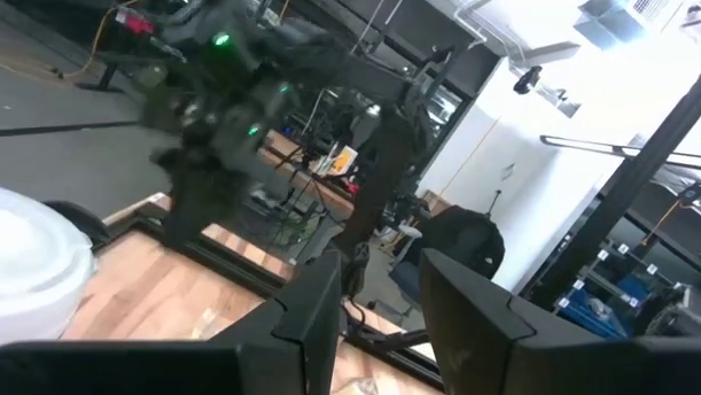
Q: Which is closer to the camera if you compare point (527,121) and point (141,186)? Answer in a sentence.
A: Point (141,186) sits closer.
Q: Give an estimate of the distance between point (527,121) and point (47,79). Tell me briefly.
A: ~521cm
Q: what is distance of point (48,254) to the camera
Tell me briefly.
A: Close to 18cm.
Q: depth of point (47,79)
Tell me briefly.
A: Close to 337cm.
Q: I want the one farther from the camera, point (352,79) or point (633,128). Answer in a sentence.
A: That would be point (633,128).
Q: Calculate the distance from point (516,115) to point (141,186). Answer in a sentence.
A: That's roughly 432cm.
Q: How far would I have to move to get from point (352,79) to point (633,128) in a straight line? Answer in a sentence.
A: The distance is about 421cm.
